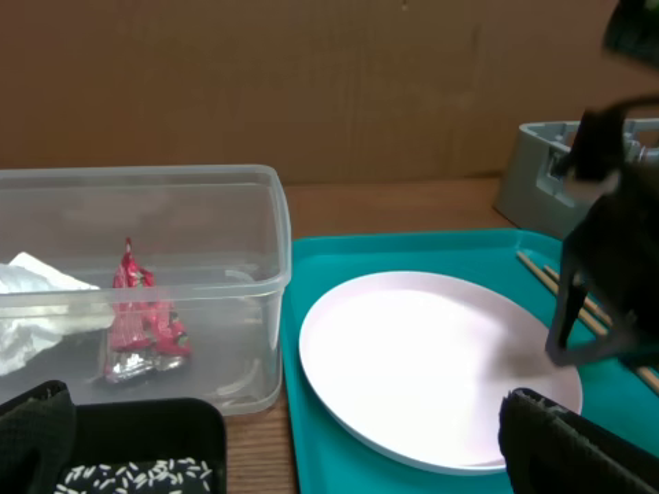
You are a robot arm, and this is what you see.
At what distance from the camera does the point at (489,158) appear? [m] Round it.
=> 0.66 m from the camera.
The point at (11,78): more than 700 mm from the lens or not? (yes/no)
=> No
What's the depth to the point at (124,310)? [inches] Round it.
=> The camera is 9 in from the point at (124,310).
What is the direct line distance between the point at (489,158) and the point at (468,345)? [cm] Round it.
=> 40 cm or so.
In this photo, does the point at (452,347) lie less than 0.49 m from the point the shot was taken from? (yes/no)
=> Yes
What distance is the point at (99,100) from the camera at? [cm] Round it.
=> I'd estimate 52 cm.
